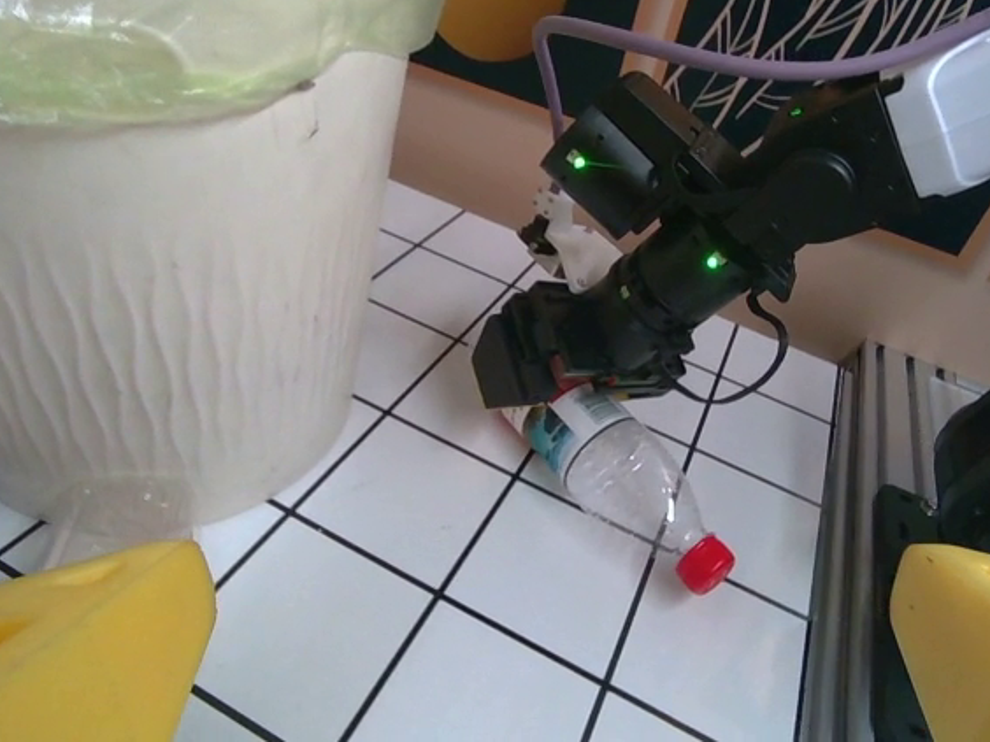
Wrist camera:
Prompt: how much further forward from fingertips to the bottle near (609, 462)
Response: 0.274 m

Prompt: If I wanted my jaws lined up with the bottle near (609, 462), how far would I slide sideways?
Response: right by 0.038 m

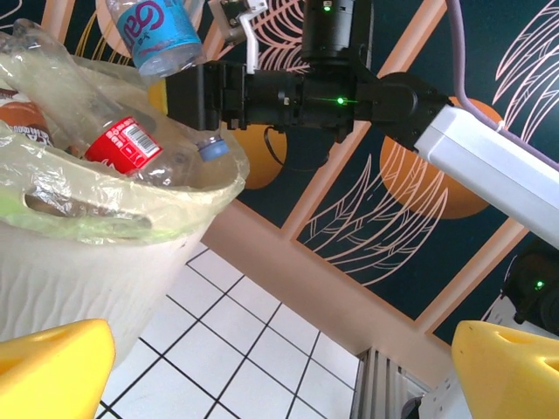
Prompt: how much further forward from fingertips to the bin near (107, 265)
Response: 0.160 m

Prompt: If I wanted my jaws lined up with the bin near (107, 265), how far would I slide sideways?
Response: left by 0.140 m

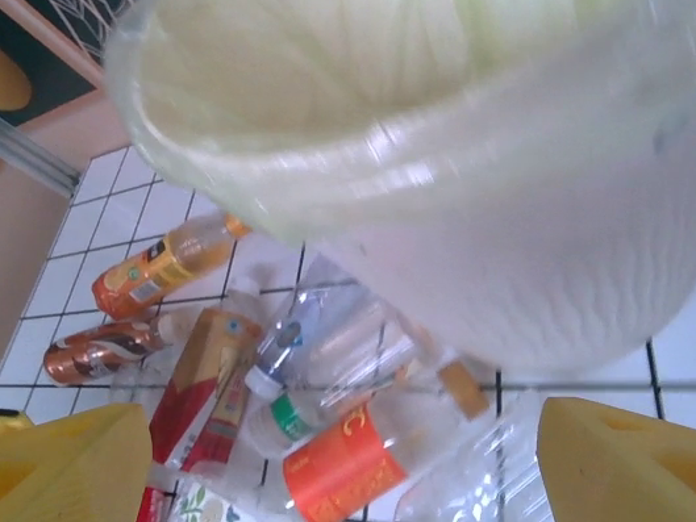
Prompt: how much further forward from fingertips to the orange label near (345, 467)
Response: 0.175 m

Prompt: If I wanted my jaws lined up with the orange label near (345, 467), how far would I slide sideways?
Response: right by 0.007 m

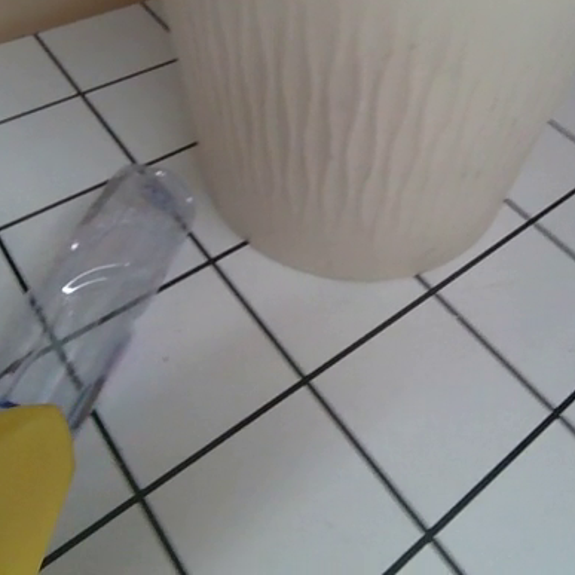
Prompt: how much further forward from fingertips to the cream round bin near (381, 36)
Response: 0.160 m

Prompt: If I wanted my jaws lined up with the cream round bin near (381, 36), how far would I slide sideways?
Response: right by 0.009 m

